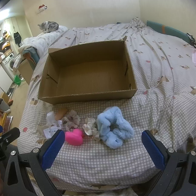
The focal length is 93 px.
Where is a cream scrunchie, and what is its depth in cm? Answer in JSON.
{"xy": [90, 127], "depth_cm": 21.7}
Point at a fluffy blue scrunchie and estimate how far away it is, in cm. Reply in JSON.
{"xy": [115, 128], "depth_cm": 20.8}
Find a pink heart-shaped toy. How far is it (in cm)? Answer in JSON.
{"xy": [74, 136], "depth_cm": 20.6}
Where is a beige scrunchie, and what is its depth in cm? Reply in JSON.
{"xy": [72, 120], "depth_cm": 25.7}
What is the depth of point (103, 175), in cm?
16.7
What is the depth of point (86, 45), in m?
0.267
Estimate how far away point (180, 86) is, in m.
0.280
